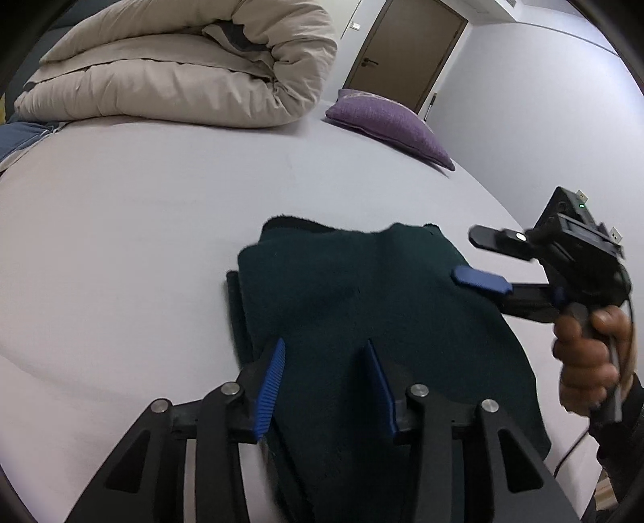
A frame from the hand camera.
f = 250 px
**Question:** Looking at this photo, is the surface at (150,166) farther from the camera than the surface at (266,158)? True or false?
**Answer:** false

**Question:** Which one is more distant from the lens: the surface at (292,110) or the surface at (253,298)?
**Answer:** the surface at (292,110)

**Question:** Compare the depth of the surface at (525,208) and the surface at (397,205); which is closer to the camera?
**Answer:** the surface at (397,205)

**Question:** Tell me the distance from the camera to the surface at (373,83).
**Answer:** approx. 194.4 centimeters

